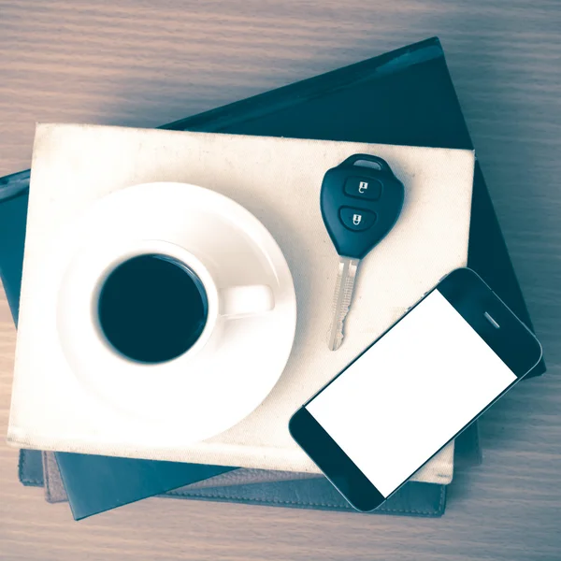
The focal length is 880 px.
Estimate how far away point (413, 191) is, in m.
0.44
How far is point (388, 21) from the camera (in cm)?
54.8
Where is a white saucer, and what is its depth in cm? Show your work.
Position in the image: (212, 369)
Edge pixels: (147, 184), (208, 437)
Apparent size = √((208 - 147)² + (437 - 184)²) = 260 px
Actual size ≈ 12.7 cm
Depth = focal length × actual size / apparent size = 880 × 12.7 / 260 = 43.0 cm
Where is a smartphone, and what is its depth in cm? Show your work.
Position in the image: (414, 390)
Edge pixels: (323, 470), (506, 306)
Apparent size = √((506 - 323)² + (470 - 306)²) = 246 px
Actual size ≈ 12.4 cm
Depth = focal length × actual size / apparent size = 880 × 12.4 / 246 = 44.4 cm
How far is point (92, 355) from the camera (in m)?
0.43
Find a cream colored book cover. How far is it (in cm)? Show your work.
Position in the image: (300, 244)
Edge pixels: (20, 345), (468, 207)
Apparent size = √((468 - 20)² + (345 - 207)²) = 469 px
Actual size ≈ 23.8 cm
Depth = focal length × actual size / apparent size = 880 × 23.8 / 469 = 44.7 cm
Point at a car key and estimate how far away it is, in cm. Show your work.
Position in the image: (357, 222)
Edge pixels: (333, 349), (368, 154)
Apparent size = √((368 - 333)² + (349 - 154)²) = 198 px
Actual size ≈ 9.7 cm
Depth = focal length × actual size / apparent size = 880 × 9.7 / 198 = 43.1 cm
